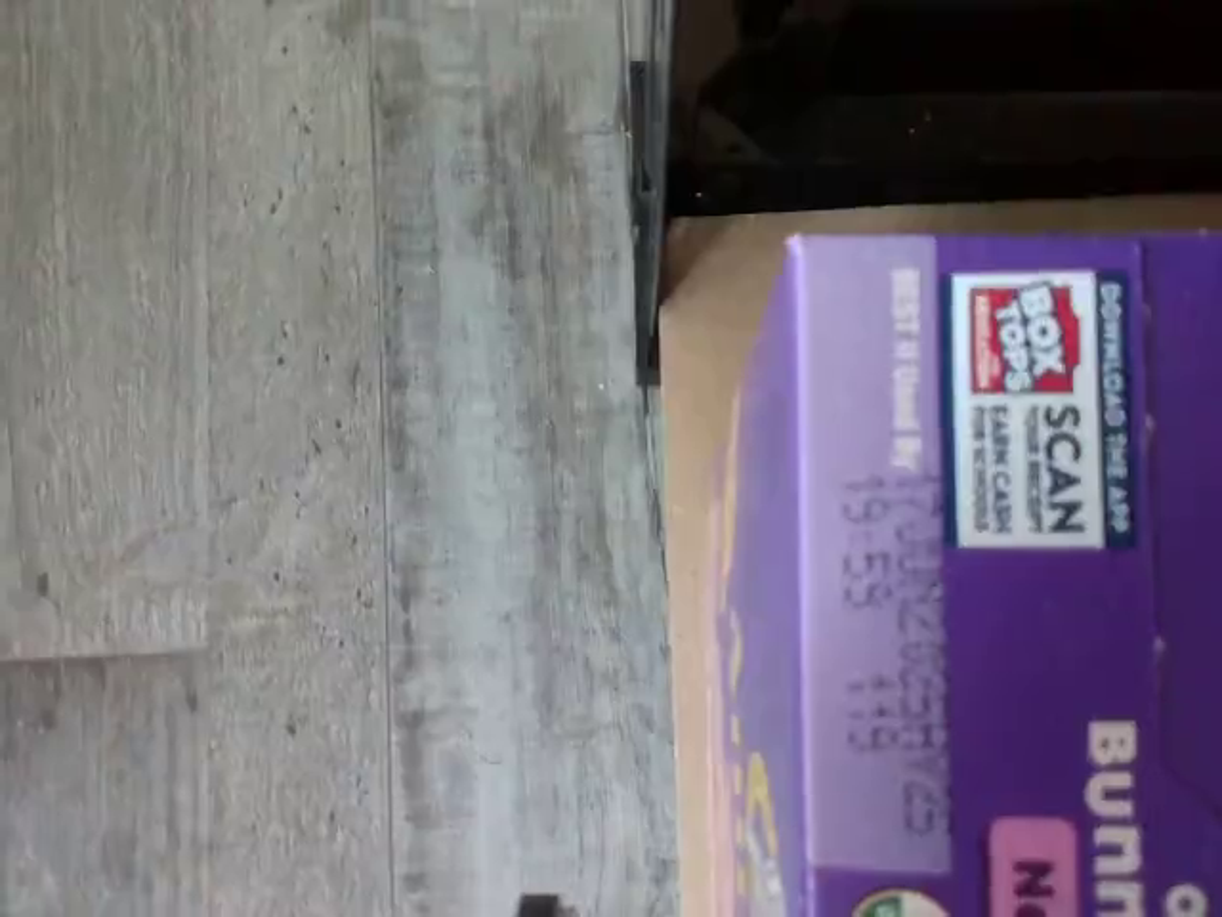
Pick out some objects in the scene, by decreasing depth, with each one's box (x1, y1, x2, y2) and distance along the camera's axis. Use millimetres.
1. cardboard box: [663, 199, 1222, 917]; 310 mm
2. purple snack box: [712, 235, 1222, 917]; 101 mm

